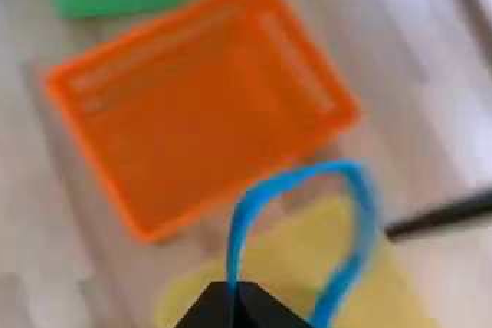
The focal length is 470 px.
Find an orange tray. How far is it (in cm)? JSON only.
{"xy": [207, 99], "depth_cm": 32.5}
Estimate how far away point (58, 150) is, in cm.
31.0
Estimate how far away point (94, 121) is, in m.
0.314
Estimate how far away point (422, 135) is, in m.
0.340
